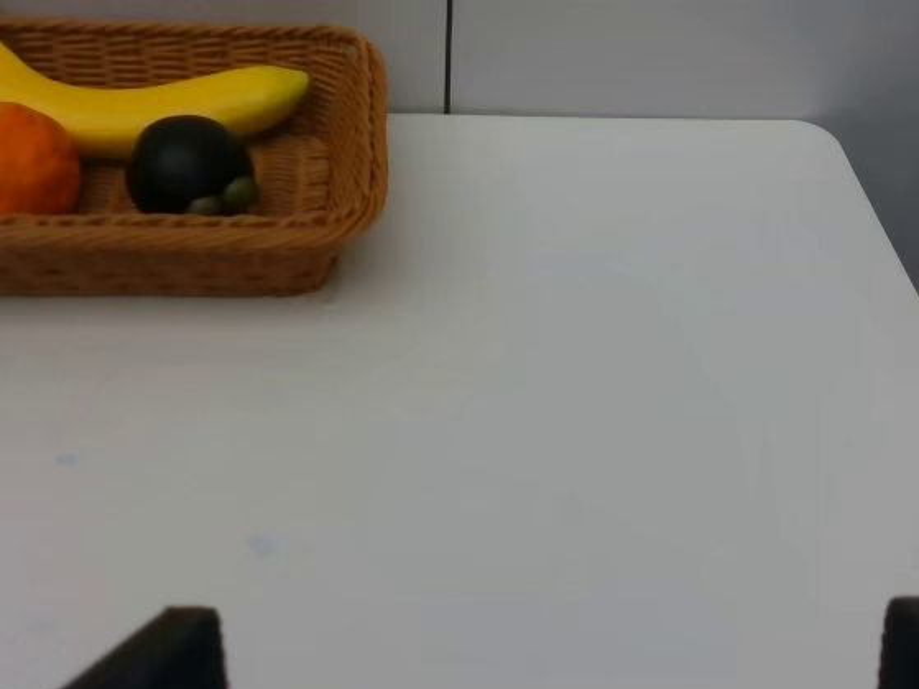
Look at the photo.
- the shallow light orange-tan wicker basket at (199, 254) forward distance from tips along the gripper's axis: 0.371m
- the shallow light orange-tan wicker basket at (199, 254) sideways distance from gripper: left: 0.160m
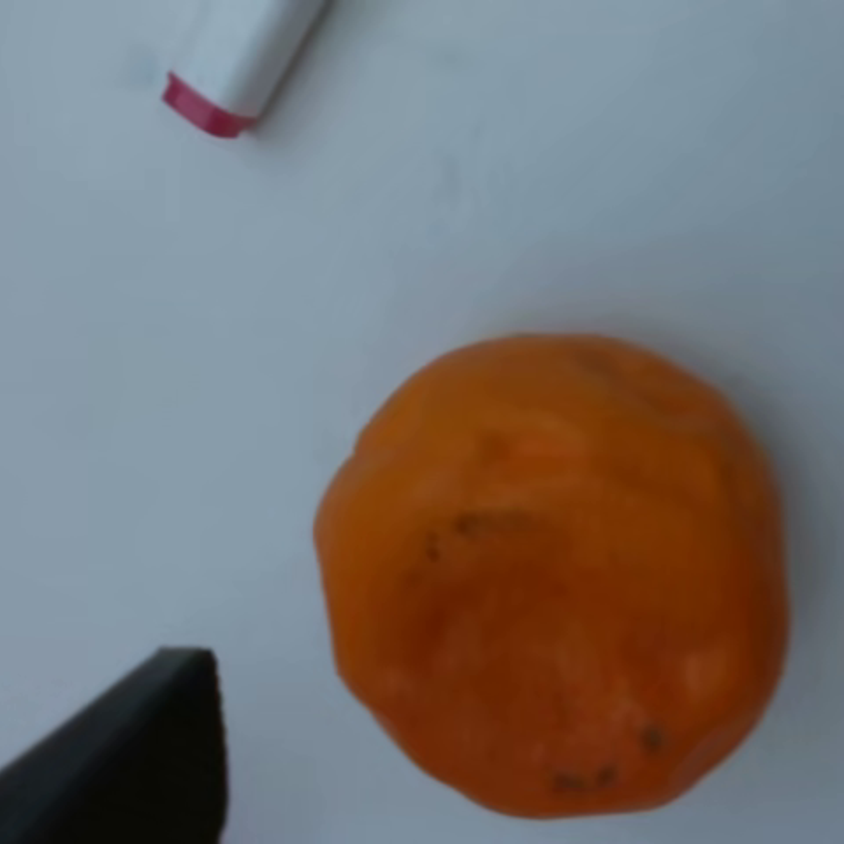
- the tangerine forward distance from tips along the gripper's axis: 0.026m
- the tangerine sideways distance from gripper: left: 0.002m
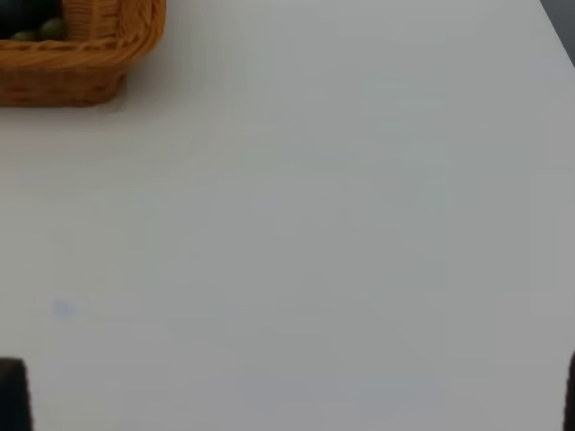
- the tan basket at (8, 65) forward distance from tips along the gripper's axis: 0.355m
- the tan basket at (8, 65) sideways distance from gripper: left: 0.155m
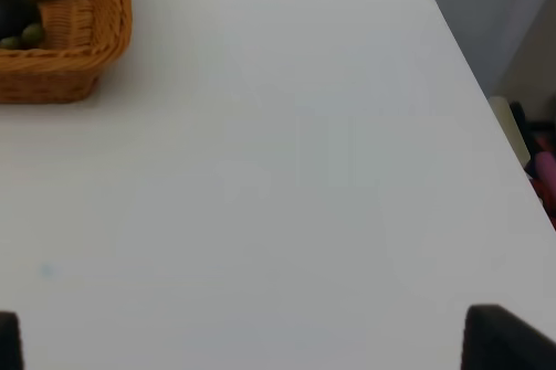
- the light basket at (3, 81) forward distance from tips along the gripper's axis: 0.377m
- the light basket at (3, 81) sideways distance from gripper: left: 0.163m
